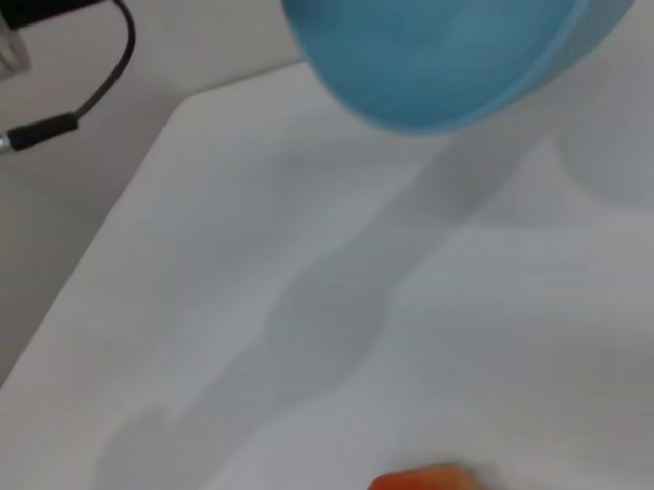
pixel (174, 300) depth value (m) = 0.505
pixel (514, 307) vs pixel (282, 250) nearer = pixel (514, 307)
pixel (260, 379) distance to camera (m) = 0.377
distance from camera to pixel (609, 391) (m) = 0.238
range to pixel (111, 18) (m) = 0.665
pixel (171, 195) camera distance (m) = 0.632
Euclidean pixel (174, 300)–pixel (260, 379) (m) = 0.158
